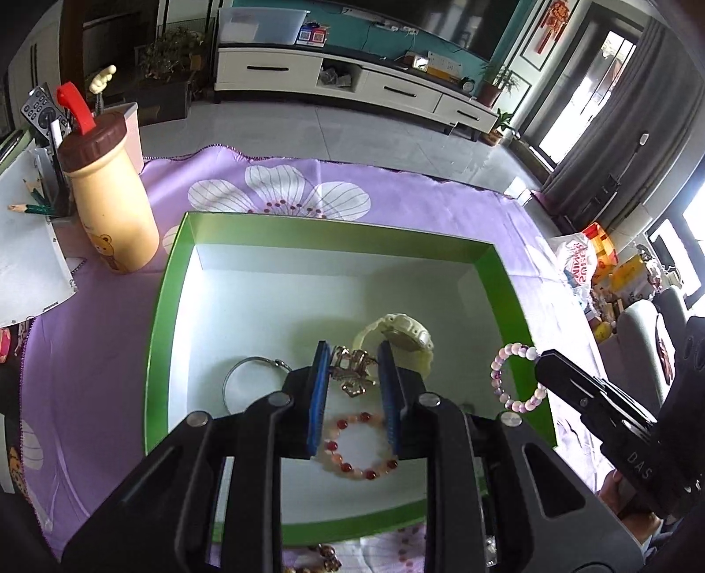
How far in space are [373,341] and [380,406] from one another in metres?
0.054

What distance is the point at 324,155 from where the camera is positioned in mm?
1161

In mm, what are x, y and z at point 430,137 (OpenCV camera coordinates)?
(550, -1002, 1668)

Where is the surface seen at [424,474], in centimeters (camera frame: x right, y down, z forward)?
(5.8, 15.8, 17.2)

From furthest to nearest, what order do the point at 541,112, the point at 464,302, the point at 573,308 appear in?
the point at 541,112 > the point at 573,308 > the point at 464,302

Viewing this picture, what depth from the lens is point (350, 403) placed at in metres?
0.195

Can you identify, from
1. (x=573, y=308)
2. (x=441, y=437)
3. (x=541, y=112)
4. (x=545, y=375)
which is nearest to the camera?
(x=441, y=437)

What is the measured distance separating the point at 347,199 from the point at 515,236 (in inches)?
12.12

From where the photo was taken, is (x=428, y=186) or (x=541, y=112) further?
(x=541, y=112)

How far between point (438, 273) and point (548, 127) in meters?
3.002

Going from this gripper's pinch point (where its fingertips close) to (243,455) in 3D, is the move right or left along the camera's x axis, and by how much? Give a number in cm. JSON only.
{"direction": "left", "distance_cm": 2.7}

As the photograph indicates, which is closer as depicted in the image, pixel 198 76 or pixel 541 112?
pixel 198 76

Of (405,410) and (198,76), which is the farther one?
(198,76)

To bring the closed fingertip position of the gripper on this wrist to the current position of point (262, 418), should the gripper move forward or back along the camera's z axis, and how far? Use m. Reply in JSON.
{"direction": "back", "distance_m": 0.062}

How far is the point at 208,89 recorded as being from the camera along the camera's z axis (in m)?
1.153

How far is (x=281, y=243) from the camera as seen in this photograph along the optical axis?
0.207m

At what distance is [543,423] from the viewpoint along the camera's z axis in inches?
6.24

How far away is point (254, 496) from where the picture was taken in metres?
0.042

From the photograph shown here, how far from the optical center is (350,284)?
25.6cm

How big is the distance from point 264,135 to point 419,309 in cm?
124.8

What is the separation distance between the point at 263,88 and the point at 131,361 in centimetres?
162.5

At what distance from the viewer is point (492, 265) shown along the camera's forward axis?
0.792 ft

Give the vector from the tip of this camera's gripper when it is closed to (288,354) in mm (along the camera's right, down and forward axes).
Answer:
(-50, 24, 73)

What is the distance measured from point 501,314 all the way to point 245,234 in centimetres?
23.5

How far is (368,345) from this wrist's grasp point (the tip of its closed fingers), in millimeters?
78

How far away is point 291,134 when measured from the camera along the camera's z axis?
3.943 ft

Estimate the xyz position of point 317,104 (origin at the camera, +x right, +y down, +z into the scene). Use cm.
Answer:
(-22.6, -111.0, 144.9)
